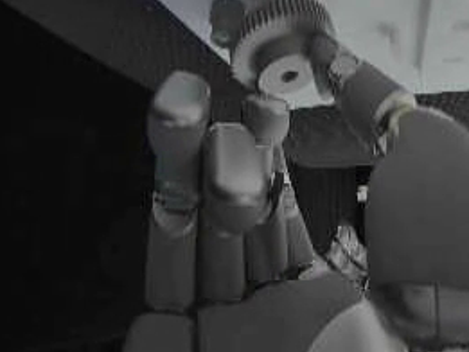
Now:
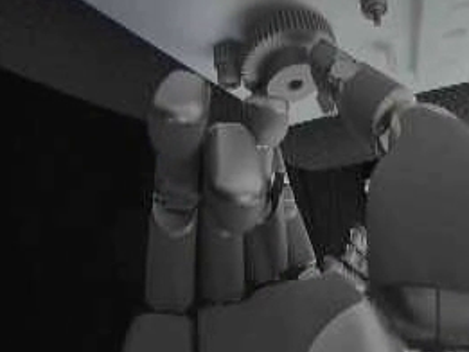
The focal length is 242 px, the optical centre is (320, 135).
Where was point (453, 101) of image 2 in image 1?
[455, 110]
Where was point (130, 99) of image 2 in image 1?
[123, 56]
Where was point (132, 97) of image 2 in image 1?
[125, 54]
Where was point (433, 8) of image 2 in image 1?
out of view
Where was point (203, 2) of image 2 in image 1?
out of view
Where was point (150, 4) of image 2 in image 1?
out of view
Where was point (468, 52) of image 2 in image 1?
out of view
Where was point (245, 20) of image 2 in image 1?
out of view
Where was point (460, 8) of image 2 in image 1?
out of view
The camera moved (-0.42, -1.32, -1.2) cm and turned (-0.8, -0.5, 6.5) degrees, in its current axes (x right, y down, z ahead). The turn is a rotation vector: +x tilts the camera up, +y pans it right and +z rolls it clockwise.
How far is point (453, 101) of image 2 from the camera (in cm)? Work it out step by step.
Match in image 1: (455, 110)
Lens distortion: too large to triangulate
Depth by eye ≈ 29.6 cm
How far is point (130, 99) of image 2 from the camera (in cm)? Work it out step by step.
Match in image 1: (123, 56)
Lens distortion: too large to triangulate
Depth by eye ≈ 19.2 cm
